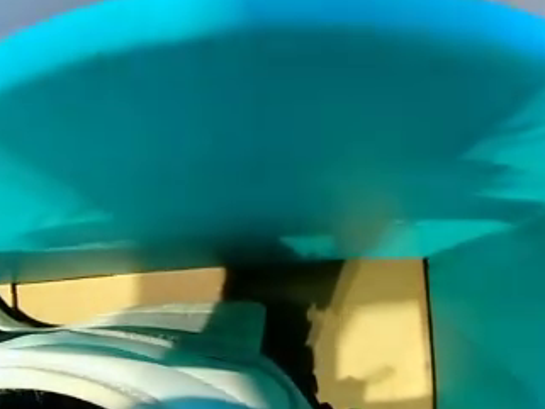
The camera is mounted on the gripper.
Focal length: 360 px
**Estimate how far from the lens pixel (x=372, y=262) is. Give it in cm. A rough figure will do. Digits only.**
16

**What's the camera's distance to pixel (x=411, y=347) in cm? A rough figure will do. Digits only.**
14

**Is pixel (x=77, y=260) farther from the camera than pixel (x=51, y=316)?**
no

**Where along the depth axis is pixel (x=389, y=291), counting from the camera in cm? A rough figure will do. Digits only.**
15

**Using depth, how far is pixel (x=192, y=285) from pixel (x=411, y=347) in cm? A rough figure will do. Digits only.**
10

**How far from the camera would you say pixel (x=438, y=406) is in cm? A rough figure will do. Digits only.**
13

